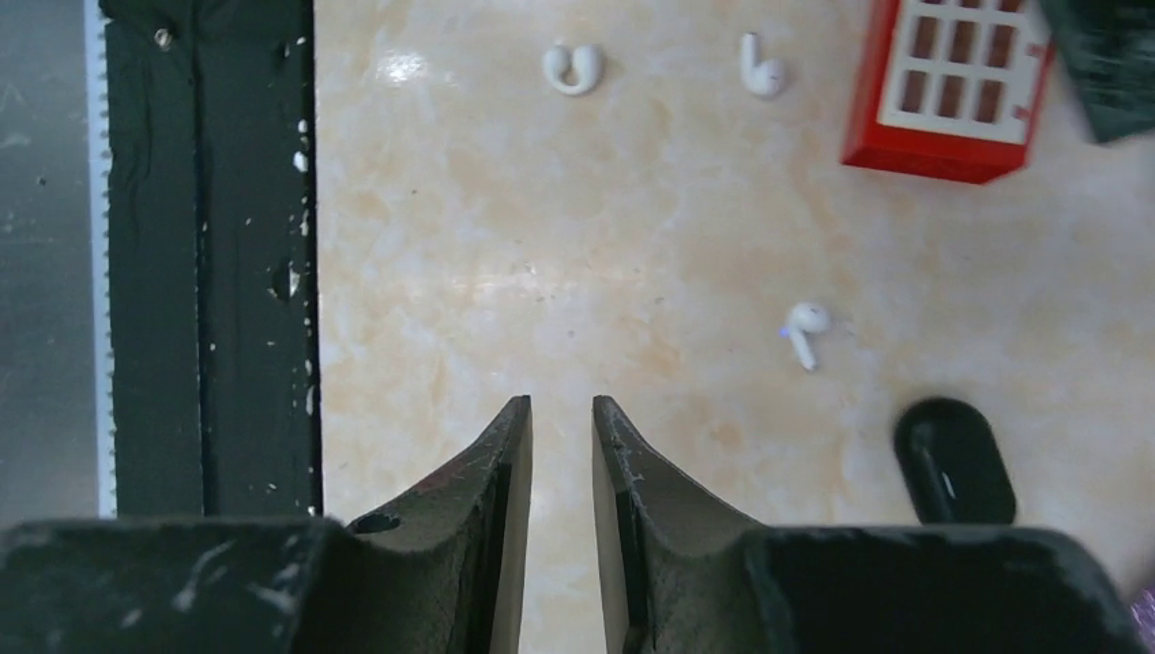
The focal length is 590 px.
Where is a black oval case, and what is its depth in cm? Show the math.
Location: (954, 461)
Endpoints: (906, 482), (999, 450)
Size in the image = sqrt((999 - 906)**2 + (482 - 450)**2) = 98 px
True size ~ 3.9 cm
Distance from the camera = focal length * true size / size in the image = 590 * 3.9 / 98 = 23.5 cm
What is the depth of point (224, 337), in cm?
31.3
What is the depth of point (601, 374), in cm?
28.8
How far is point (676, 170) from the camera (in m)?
0.281
